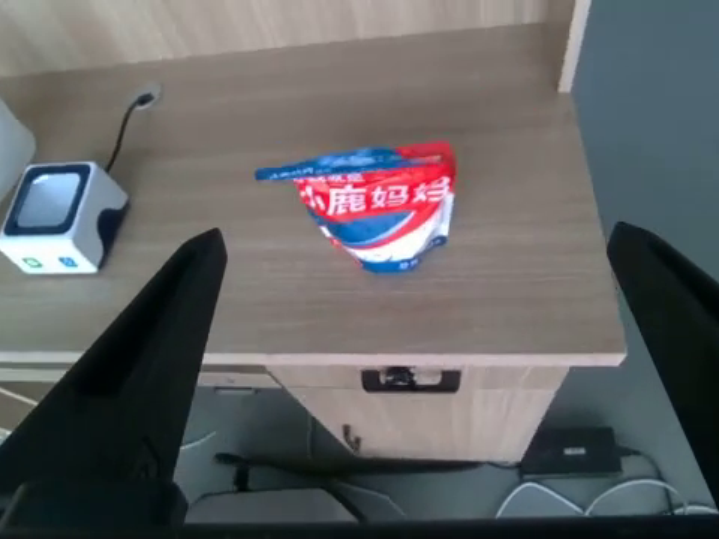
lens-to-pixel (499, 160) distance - 22 inches
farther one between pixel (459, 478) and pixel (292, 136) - pixel (459, 478)
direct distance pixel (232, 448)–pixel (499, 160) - 37 inches
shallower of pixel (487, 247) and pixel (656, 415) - pixel (487, 247)
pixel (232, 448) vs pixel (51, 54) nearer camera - pixel (51, 54)
